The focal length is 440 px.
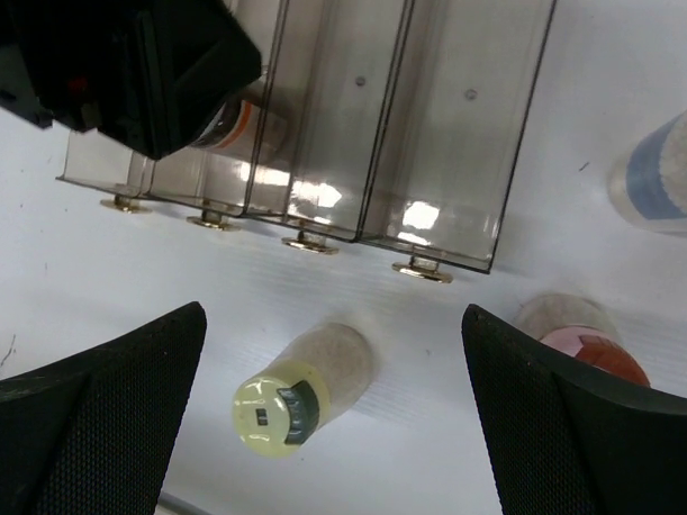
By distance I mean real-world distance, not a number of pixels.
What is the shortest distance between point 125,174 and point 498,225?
12.60 inches

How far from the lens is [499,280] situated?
29.9cm

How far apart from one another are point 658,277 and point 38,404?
1.032 feet

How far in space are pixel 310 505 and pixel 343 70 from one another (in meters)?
0.34

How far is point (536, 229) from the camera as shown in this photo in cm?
29.0

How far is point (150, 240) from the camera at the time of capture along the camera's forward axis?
1.279 feet

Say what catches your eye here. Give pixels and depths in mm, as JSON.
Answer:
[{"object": "cream jar", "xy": [290, 403], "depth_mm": 236}, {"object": "blue-labelled jar", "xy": [666, 174], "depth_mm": 183}, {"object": "pink jar", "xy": [582, 340], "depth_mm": 194}]

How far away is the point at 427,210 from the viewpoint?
1.022 feet

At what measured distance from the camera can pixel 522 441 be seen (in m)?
0.10

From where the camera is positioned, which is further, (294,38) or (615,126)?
(294,38)

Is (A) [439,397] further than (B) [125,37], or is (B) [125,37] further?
(A) [439,397]

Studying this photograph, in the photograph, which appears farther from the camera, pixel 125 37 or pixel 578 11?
pixel 578 11

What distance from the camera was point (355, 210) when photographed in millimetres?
329

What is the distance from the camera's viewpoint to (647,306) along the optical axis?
0.889 feet

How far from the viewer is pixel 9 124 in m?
0.44

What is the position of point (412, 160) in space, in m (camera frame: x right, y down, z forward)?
(0.049, -0.069, 0.313)

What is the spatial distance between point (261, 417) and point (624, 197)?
0.784 feet

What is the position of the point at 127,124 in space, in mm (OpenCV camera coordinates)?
(-73, -45, 150)
